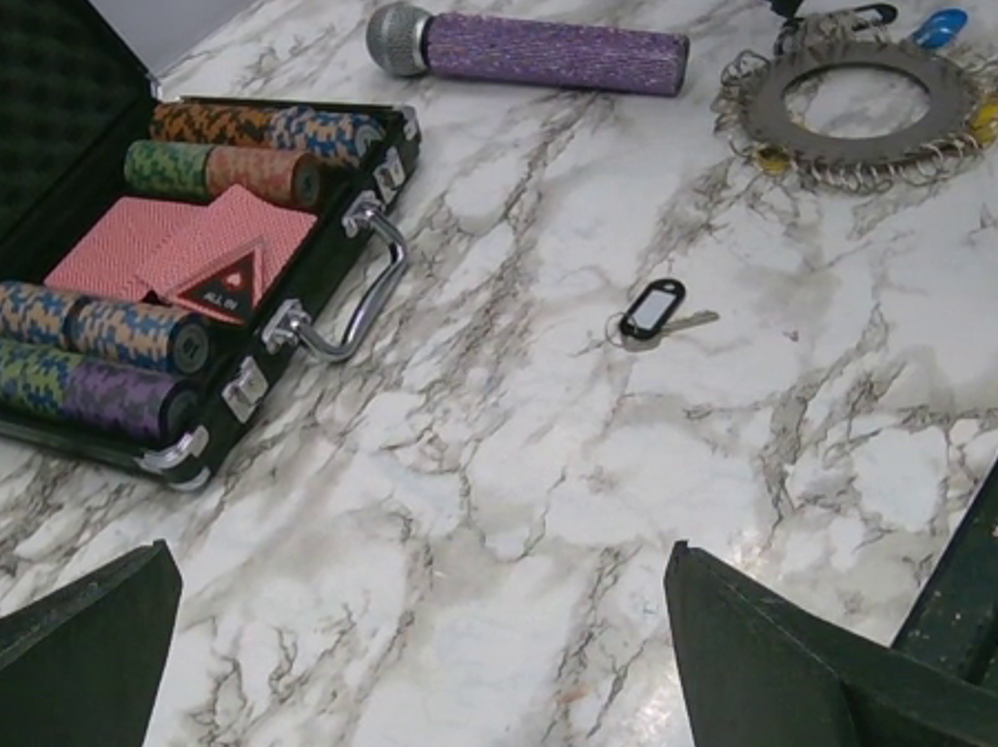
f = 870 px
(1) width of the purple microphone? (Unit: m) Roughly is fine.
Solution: Somewhere near 0.04 meters.
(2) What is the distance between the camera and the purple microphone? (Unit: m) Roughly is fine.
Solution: It's about 0.63 meters away.
